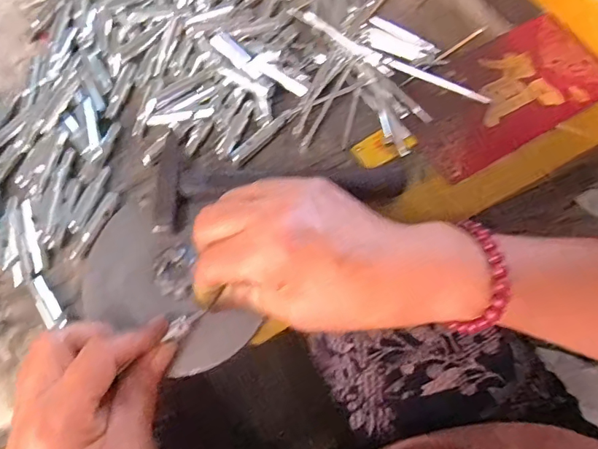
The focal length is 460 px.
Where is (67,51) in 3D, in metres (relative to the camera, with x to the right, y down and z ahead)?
(-0.196, -0.146, 0.364)

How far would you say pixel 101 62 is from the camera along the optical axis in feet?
1.20

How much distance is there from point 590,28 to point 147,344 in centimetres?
40.7

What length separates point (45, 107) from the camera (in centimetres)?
34.4

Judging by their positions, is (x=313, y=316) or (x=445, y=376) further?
(x=445, y=376)

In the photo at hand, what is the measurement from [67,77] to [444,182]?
1.018 feet

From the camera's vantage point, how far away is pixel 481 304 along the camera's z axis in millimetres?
251

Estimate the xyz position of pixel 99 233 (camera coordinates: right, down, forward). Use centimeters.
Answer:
(-14.4, 0.6, 31.8)

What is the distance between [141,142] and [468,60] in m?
0.27

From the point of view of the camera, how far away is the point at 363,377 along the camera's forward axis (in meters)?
0.45

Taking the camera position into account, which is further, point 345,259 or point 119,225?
point 119,225

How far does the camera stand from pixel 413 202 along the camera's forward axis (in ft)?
1.11

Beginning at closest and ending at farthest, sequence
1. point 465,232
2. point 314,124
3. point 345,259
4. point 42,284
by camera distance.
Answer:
point 345,259 < point 465,232 < point 42,284 < point 314,124

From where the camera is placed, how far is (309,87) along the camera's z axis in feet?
1.18

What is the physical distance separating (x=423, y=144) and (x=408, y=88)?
0.175 ft

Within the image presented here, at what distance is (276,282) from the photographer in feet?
0.79

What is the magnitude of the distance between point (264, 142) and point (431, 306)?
173 millimetres

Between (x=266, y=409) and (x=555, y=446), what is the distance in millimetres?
263

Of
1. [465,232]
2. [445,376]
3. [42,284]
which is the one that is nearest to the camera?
[465,232]

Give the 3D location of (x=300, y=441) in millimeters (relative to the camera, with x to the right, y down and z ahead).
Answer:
(-2, 229, 503)

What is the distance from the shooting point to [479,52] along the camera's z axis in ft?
1.26

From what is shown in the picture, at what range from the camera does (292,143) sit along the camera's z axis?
351 millimetres

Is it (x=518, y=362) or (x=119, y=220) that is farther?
(x=518, y=362)
